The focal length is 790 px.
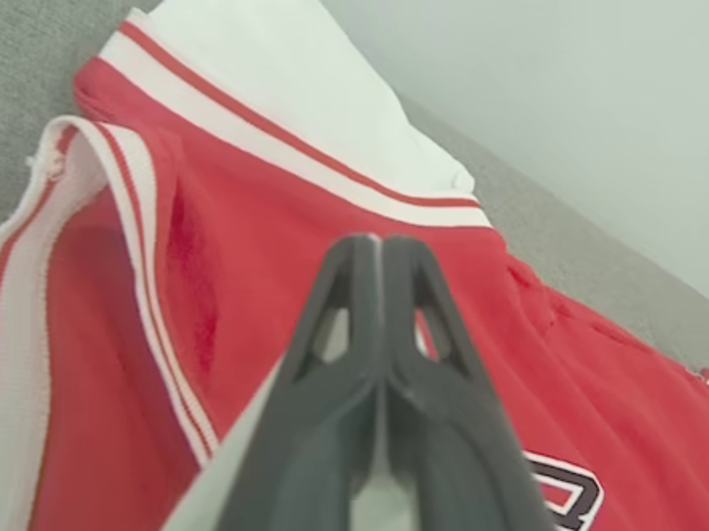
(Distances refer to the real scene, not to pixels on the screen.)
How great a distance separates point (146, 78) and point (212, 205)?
41 mm

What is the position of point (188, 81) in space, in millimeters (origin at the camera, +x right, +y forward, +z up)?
(-47, 218, 52)

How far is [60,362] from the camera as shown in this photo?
165mm

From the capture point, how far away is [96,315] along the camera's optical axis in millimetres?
175

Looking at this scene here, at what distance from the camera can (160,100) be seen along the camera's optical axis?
213mm

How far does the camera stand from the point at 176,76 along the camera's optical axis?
21.7cm

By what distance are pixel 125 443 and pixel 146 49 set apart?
0.11 m

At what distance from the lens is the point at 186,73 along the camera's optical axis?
21.9 cm

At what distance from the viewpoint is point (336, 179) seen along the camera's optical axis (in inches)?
9.73

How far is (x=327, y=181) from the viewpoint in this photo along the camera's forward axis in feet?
0.80

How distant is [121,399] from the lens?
0.550ft

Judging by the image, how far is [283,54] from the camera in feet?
0.82

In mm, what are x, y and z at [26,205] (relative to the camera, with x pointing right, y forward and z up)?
(-77, 181, 14)

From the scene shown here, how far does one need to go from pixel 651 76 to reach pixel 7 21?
1.730 ft

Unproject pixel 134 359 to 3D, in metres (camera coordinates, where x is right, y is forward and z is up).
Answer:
(-0.049, 0.174, -0.021)

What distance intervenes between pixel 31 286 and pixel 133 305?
2.2cm
